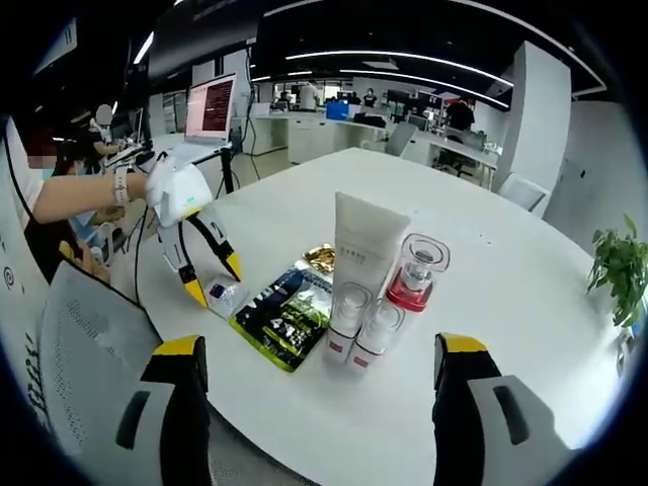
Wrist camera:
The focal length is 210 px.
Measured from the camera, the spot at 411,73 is 391.7 cm away.
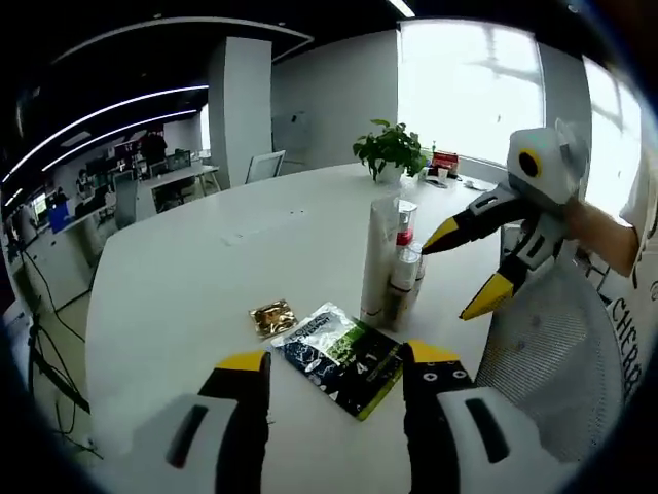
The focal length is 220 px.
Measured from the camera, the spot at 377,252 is 23.0 cm away.
